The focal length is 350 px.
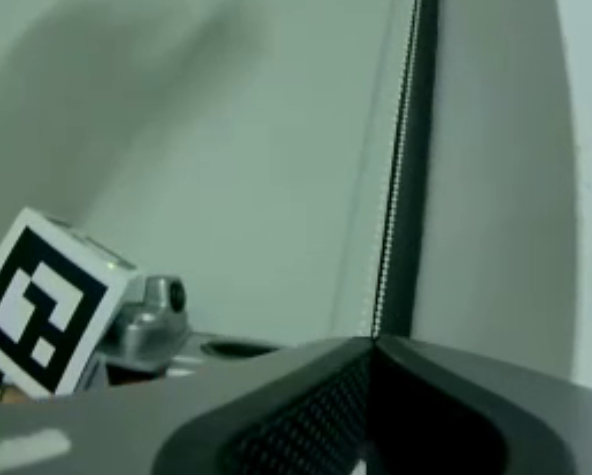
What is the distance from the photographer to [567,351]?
86 millimetres

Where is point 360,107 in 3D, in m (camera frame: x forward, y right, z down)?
(0.327, 0.061, -0.130)

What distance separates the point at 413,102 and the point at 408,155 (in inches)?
2.33

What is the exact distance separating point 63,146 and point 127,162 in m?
0.081

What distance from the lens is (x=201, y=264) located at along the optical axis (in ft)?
1.053

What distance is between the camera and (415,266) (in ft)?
1.019

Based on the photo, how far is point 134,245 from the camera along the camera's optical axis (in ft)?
1.068

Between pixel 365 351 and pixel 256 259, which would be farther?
pixel 256 259

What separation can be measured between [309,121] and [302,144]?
2.5 cm

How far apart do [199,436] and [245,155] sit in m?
0.286

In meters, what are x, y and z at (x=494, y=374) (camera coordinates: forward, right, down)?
(0.081, 0.050, 0.038)

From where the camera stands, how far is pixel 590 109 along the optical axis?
89 millimetres

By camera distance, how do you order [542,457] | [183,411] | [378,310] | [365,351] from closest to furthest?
[542,457], [183,411], [365,351], [378,310]

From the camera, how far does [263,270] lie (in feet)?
1.048

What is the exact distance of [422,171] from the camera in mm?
316

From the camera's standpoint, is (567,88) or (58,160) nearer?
(567,88)

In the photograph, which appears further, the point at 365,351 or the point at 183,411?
the point at 365,351

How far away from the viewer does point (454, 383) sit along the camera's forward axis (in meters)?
0.078

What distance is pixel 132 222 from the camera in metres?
0.327

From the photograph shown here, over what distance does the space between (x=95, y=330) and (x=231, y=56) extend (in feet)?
0.971

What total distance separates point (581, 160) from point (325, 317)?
0.255m

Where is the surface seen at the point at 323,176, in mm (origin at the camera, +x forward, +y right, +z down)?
(323, 25, -57)

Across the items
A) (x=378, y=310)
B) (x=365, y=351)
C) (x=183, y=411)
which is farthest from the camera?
(x=378, y=310)
